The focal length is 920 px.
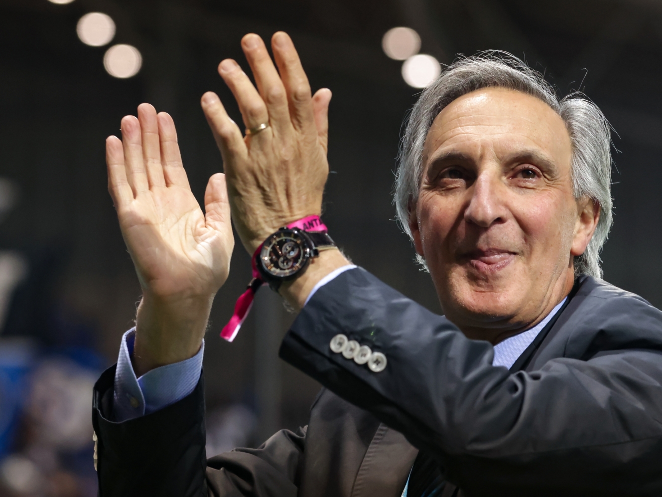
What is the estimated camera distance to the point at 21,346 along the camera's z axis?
8.50 meters

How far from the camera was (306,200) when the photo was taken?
1.13 m

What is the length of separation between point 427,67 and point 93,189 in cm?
348

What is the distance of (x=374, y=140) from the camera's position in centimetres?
992

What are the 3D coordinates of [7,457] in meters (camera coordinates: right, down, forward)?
(-2.85, 1.84, 8.19)

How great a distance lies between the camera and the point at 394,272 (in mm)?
9546

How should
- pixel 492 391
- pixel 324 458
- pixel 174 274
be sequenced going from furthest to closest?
pixel 324 458
pixel 174 274
pixel 492 391

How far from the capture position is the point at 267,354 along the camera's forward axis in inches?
313

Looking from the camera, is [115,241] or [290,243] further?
[115,241]

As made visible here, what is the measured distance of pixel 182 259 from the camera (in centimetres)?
126

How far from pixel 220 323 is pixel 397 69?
317 centimetres

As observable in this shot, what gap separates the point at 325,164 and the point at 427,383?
32 cm

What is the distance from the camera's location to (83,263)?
8.94m

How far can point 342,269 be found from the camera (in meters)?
1.10

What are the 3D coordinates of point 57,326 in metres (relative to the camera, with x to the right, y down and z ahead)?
(-2.55, 0.73, 8.65)

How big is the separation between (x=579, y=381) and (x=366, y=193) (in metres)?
8.66

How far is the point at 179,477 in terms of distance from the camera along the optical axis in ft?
4.33

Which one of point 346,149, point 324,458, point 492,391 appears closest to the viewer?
point 492,391

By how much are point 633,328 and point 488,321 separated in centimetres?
25

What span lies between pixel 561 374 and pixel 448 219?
15.2 inches

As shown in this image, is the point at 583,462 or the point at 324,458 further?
the point at 324,458

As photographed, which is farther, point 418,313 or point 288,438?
point 288,438

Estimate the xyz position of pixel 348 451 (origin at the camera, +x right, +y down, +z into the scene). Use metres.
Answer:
(0.03, 0.33, 1.49)
